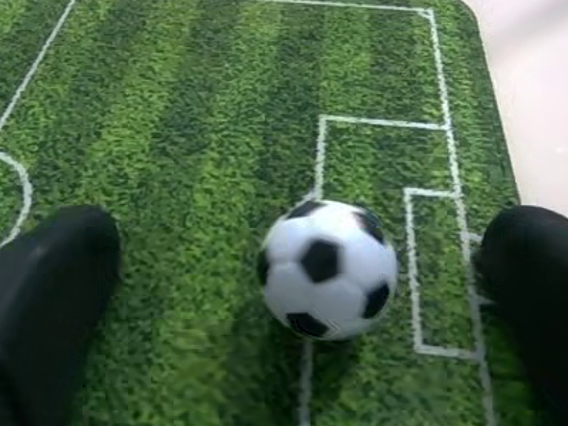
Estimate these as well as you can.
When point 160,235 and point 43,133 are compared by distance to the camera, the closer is point 160,235.
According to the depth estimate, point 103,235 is 9.9cm from the camera.
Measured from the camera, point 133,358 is 10.0cm away.
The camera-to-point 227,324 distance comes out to 10.4cm.
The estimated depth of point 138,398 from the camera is 9.6cm.
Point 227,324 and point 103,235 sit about 2.8cm from each other.
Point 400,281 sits 11.0cm from the camera.
